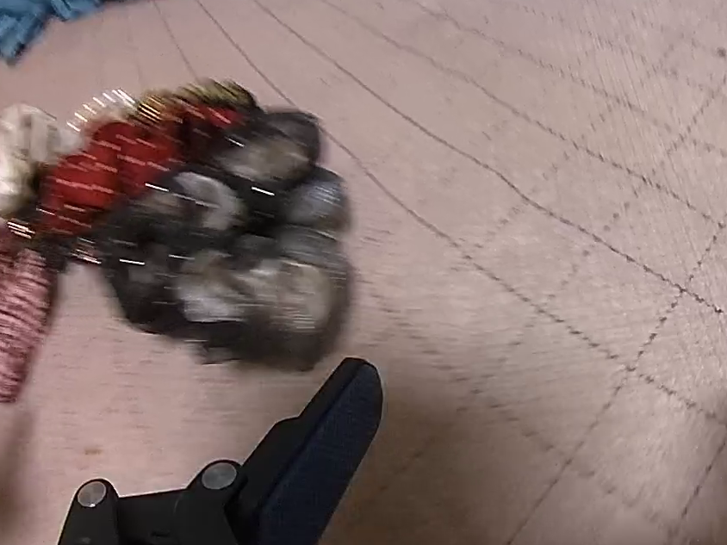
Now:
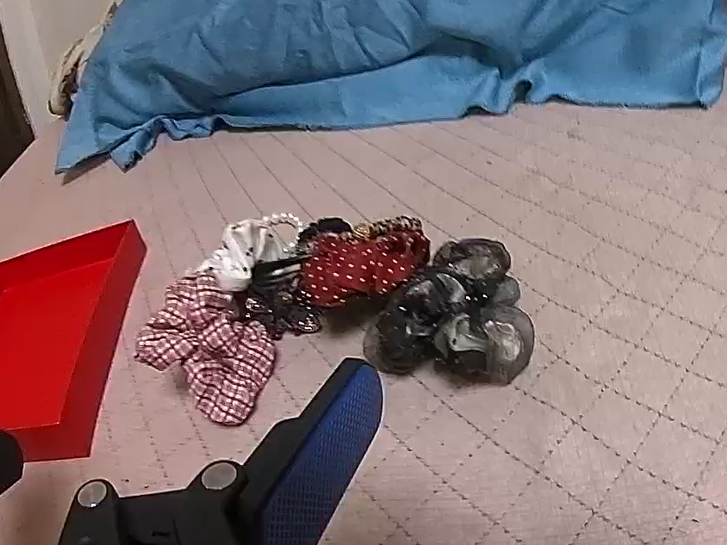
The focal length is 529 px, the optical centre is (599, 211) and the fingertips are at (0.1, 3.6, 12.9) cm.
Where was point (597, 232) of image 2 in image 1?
[508, 99]
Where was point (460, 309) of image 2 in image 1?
[212, 239]
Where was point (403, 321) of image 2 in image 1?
[126, 261]
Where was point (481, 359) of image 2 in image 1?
[240, 333]
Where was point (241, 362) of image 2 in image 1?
[6, 316]
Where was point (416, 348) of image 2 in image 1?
[159, 305]
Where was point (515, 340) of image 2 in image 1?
[316, 293]
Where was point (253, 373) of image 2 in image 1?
[22, 329]
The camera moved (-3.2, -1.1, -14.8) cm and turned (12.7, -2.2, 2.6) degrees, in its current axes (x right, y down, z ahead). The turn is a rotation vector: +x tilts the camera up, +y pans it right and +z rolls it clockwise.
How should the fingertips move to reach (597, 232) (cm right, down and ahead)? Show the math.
Match in image 1: (508, 99)
Lens distortion: small
Without the rotation = (508, 99) rotated by (-12.7, 2.2, -2.6) degrees = (528, 222)
Parallax in x = 528 - 597 = -69 px
Pixels from centre = 528 - 599 = -71 px
Depth = (focal length · move right - pixels from centre · move ahead) / parallax = (529 · (-3.2) - (-71) · (-14.8)) / (-69) = (-1692.8 - 1050.8) / (-69) = -2743.6 / (-69) = 39.8 cm
Right of the camera = (x - centre x) · depth / focal length = (597 - 599) · 39.8 / 529 = -0.2 cm
Down from the camera = (y - centre y) · depth / focal length = (232 - 211) · 39.8 / 529 = 1.6 cm
From the fingertips = (right, down, depth) - fingertips = (-0.2, 1.6, 39.8) - (0.1, 3.6, 12.9) = (-0.3, -2.0, 26.9) cm
Would closing now pinch that exact spot? no
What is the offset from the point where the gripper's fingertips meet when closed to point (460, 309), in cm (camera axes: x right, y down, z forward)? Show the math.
Match in image 1: (212, 239)
Lens distortion: too large to triangulate
Estimated depth ≈ 26.9 cm
Right of the camera ≈ -7.3 cm
Down from the camera ≈ 5.2 cm
From the fingertips = (right, down, depth) - fingertips = (-7.3, 5.2, 26.9) - (0.1, 3.6, 12.9) = (-7.4, 1.6, 14.0) cm
Would closing now pinch that exact spot? no
